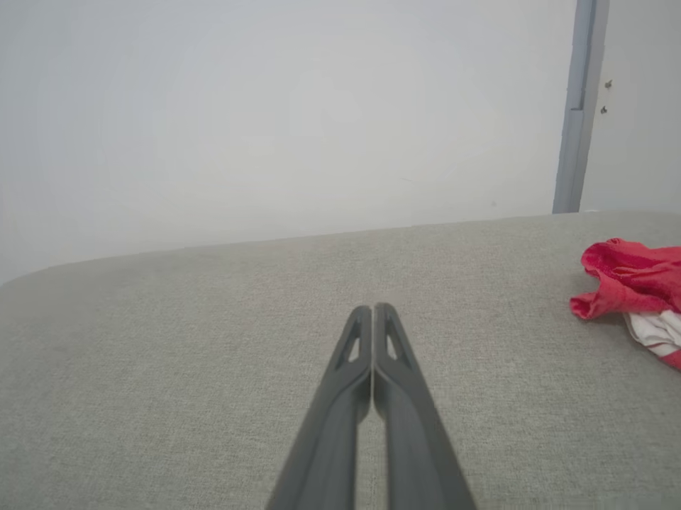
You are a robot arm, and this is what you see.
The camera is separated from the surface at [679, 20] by 49 centimetres.
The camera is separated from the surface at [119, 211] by 76 centimetres.
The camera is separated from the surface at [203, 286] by 42 centimetres.
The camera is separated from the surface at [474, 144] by 59 centimetres.
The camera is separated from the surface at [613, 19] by 51 centimetres.
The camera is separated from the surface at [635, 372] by 21 centimetres.
